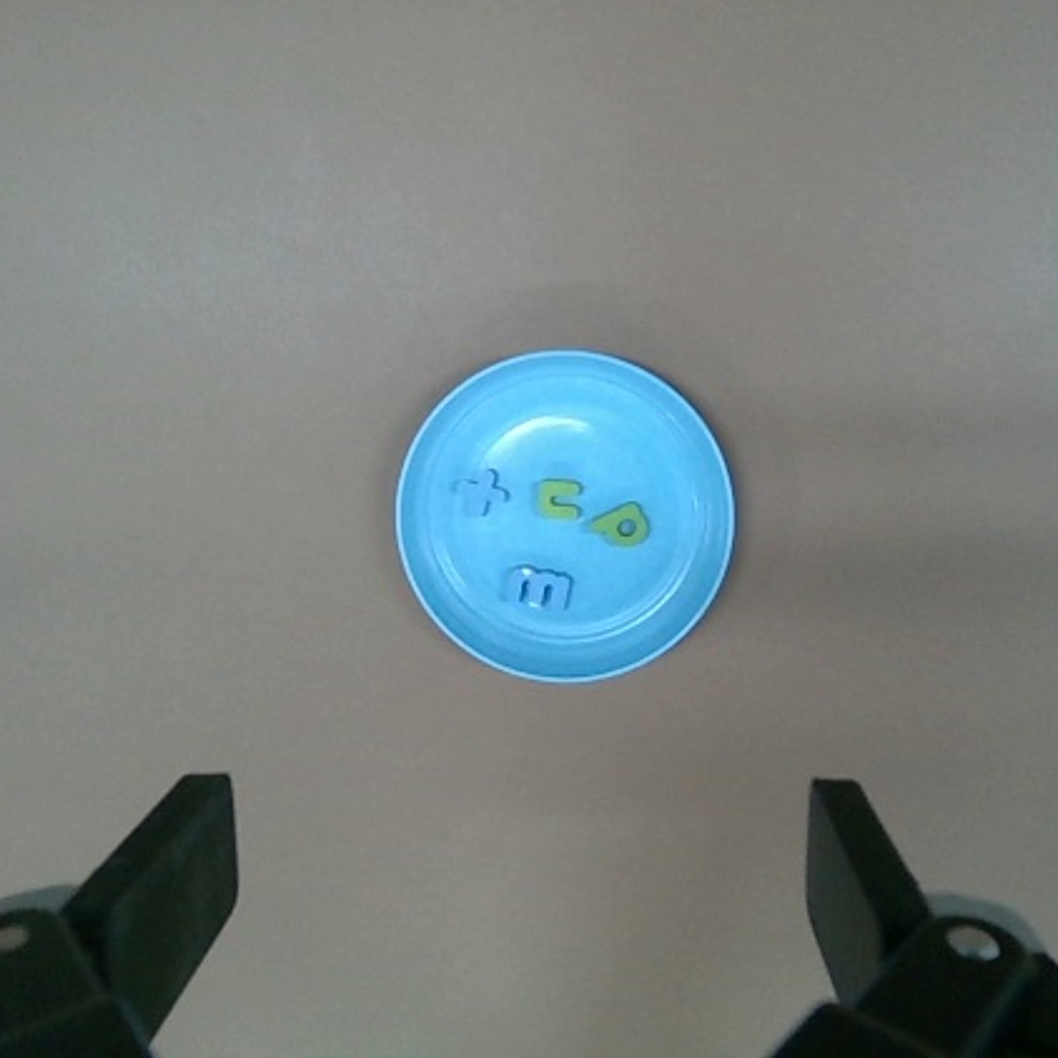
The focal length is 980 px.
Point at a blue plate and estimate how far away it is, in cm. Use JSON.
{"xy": [565, 507], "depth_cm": 59.3}
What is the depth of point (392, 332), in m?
0.59
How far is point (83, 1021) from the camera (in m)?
0.09
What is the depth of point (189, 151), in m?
0.57
